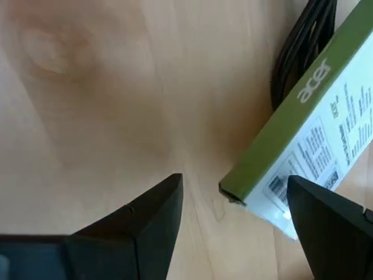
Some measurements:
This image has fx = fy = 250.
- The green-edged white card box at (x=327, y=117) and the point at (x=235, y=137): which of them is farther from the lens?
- It would be the point at (x=235, y=137).
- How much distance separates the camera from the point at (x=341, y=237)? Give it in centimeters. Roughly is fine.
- Maybe 6 cm.
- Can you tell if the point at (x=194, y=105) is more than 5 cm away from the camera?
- Yes
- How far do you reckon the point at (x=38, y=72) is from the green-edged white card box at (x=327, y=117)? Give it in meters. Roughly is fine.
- About 0.11 m, straight-line.
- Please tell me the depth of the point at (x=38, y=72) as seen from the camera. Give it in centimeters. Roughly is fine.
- It's about 9 cm away.
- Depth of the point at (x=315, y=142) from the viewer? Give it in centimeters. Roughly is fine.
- The depth is 10 cm.
